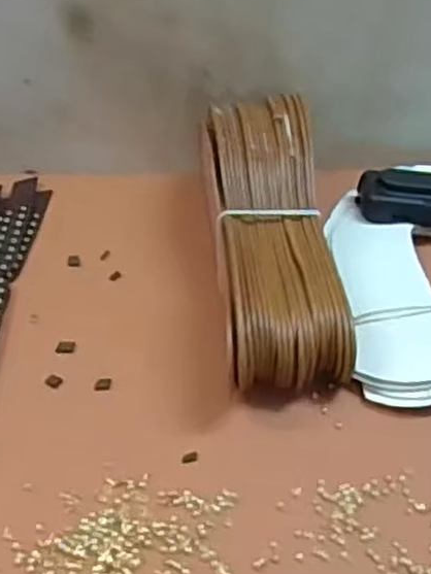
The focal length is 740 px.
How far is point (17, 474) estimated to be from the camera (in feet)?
1.367

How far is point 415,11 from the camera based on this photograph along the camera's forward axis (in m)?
0.569

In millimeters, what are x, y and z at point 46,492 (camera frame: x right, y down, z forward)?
(-92, 113, 409)

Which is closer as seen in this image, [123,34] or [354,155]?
[123,34]

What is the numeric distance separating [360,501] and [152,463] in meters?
0.121

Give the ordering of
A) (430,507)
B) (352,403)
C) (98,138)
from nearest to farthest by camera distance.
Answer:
1. (430,507)
2. (352,403)
3. (98,138)

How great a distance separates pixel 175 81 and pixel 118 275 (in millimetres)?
163

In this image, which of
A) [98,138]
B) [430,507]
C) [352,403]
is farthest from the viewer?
[98,138]

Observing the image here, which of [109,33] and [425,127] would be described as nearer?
[109,33]

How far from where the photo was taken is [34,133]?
23.67 inches

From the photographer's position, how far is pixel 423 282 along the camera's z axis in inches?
20.23

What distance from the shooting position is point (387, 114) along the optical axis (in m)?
0.620

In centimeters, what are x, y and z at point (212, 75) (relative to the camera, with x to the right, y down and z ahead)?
(-0.2, -16.7, 57.9)

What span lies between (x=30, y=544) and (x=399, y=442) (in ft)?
0.718

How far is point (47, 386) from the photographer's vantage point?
0.460m

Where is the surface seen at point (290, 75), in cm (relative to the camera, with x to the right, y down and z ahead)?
(6.0, -16.9, 58.7)

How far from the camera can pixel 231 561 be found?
386 millimetres

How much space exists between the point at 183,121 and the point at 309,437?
0.288 metres

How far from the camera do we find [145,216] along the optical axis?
581 mm

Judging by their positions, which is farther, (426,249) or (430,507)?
(426,249)

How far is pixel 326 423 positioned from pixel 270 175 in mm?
179

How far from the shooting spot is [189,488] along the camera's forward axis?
0.414 meters

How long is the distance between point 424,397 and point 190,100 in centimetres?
29.7
